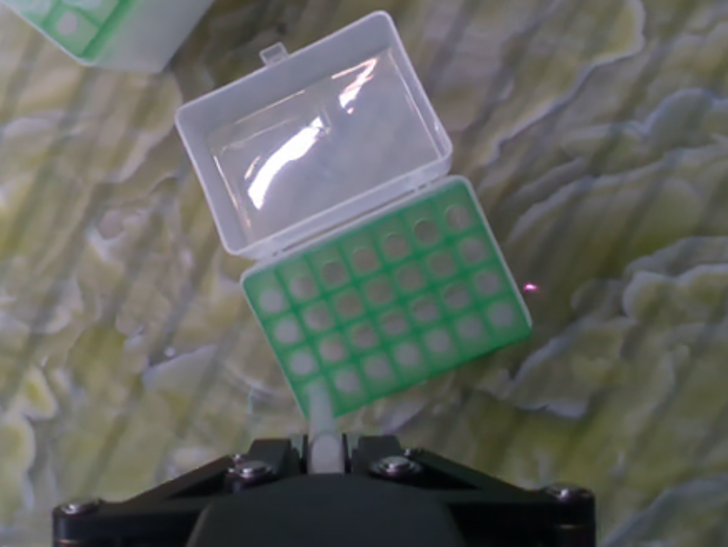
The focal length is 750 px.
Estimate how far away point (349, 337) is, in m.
0.375
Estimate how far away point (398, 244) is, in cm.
36.6
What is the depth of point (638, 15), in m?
0.475
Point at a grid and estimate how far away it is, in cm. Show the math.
Pixel: (390, 304)
Opposite edges: (277, 355), (500, 253)
Size in pixels = sqrt((500 - 277)**2 + (355 - 253)**2) = 245 px
Actual size ~ 12.1 cm
Depth = focal length * actual size / size in pixels = 750 * 12.1 / 245 = 37.0 cm
